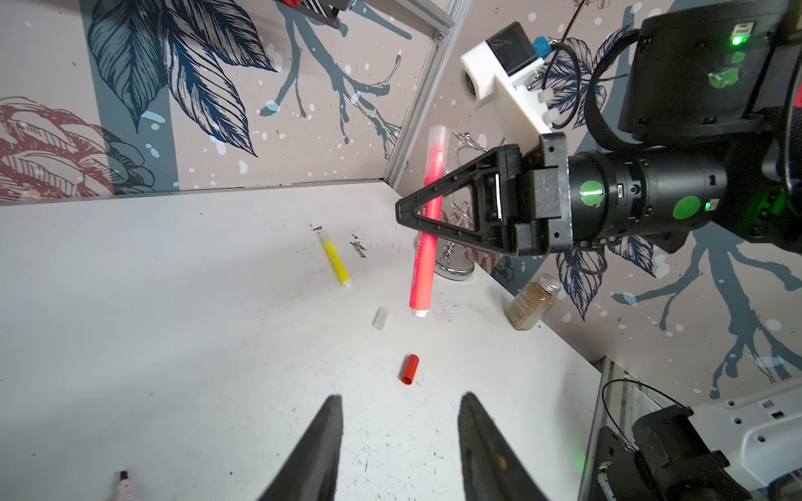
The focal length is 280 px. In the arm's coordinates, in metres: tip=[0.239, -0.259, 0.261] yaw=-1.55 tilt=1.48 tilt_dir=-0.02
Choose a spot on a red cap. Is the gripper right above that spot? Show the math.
Red cap: at (413, 359)
Spot straight below the gripper: below the image
Offset right in the image ≈ 0.115 m
Offset up in the image ≈ 0.209 m
Image right, in the arm's axes = (cos(yaw), sin(yaw)) = (cos(-1.55), sin(-1.55)) = (0.021, -1.000)
Image up, in the arm's axes = (-sin(yaw), cos(yaw)) = (1.000, 0.021)
Move = offset right · image right + offset up · image up = 0.115 · (0.021, -1.000) + 0.209 · (1.000, 0.021) = (0.211, -0.111) m
Goal = tip + move = (0.239, -0.259) + (0.211, -0.111) = (0.450, -0.370) m
Length of the move = √(0.211² + (-0.111)²) = 0.238 m
Lined up (within 0.02 m)? 0.238 ≥ 0.02, so no
